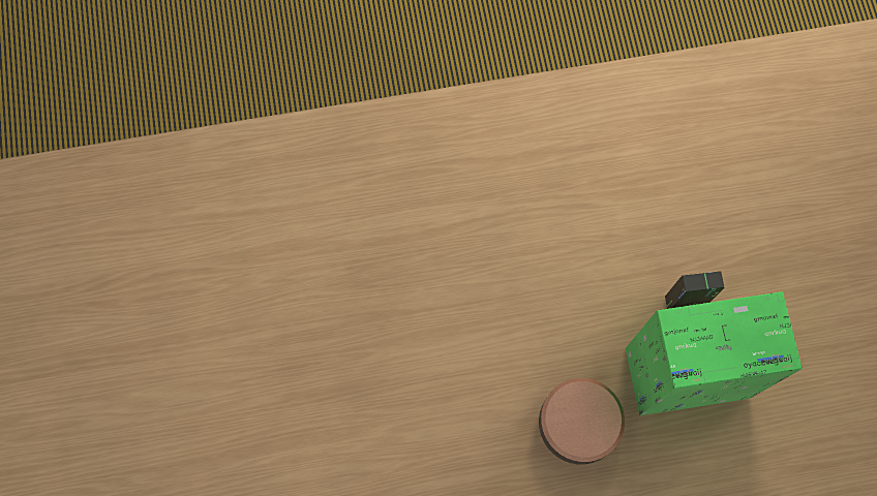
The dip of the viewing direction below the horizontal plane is 73 deg.
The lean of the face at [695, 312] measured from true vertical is 90 deg.
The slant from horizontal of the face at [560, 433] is 0 deg.
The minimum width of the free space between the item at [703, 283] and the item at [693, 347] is 3 centimetres.
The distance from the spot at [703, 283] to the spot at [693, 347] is 13 centimetres.
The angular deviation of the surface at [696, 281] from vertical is 90 deg.
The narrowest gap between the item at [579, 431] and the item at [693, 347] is 2 centimetres.
